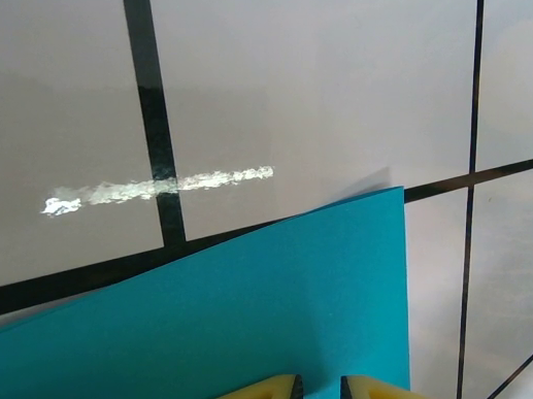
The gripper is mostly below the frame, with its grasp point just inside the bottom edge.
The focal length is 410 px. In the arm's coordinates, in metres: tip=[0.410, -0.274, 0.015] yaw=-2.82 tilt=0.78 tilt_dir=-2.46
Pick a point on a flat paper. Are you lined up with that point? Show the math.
Flat paper: at (246, 305)
Spot straight below the gripper: (310, 386)
Gap right in the picture: about -0.016 m
Gap up in the picture: about 0.024 m
Picture right, in the arm's axes = (cos(yaw), sin(yaw)) = (cos(-2.82), sin(-2.82)) = (-0.949, -0.316)
Picture up, in the arm's axes = (-sin(yaw), cos(yaw)) = (0.316, -0.949)
Move = gap right * picture right + gap up * picture up = -0.016 * (-0.949, -0.316) + 0.024 * (0.316, -0.949) = (0.023, -0.018) m
Target = tip + move = (0.410, -0.274) + (0.023, -0.018) = (0.433, -0.292) m
Distance to move = sqrt(0.023^2 + (-0.018)^2) = 0.029 m
Lined up (within 0.02 m)? 0.029 >= 0.02, so no
